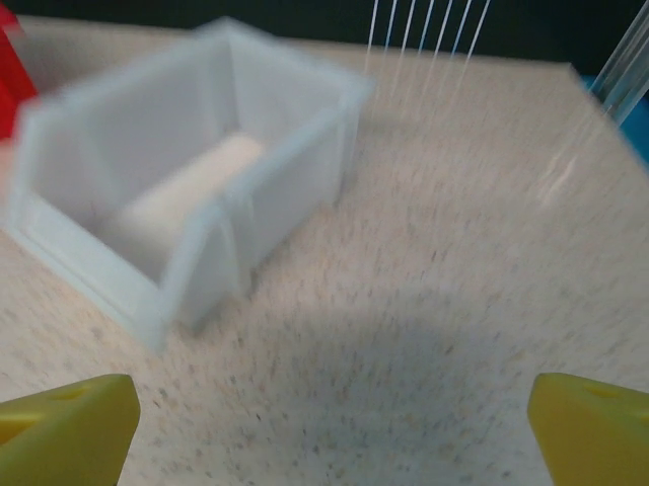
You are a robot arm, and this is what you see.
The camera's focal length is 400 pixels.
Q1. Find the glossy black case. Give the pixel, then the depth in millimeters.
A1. This photo doesn't show any glossy black case.

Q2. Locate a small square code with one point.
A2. There isn't a small square code in this view.

